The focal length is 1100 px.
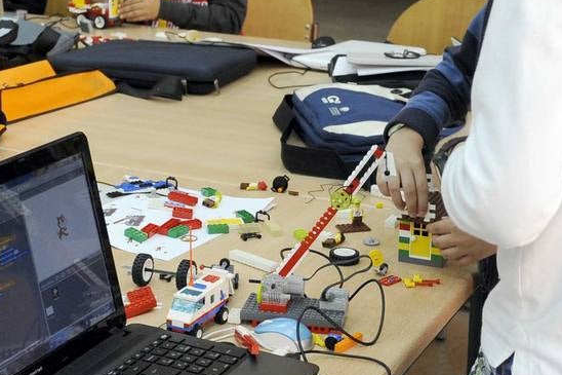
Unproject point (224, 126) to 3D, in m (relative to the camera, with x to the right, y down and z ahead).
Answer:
(-0.13, -0.14, 2.54)

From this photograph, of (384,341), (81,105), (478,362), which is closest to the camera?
(478,362)

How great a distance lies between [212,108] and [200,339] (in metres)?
1.29

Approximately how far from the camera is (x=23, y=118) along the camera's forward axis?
99.9 inches

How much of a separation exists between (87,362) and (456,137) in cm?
94

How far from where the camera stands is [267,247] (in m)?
1.84

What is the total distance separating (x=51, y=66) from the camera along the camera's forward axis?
111 inches

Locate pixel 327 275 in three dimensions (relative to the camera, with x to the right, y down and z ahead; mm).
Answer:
(72, 137, 1746)

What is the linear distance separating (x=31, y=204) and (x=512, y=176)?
0.60 meters

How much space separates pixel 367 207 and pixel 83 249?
0.76 metres

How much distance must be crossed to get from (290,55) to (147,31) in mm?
664

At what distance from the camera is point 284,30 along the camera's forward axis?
402 cm

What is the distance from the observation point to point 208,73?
2796 mm

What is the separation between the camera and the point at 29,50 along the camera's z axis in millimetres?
2951

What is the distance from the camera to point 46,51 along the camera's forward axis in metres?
3.00

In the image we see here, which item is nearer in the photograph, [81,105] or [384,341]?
[384,341]

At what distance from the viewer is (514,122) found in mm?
1041

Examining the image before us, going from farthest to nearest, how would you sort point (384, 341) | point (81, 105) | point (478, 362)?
point (81, 105) > point (384, 341) > point (478, 362)

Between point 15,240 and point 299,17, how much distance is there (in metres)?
2.78

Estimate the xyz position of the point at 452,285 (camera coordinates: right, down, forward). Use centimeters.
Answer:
(26, 15, 173)

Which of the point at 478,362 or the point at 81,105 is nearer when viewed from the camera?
the point at 478,362

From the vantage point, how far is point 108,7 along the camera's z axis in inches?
142
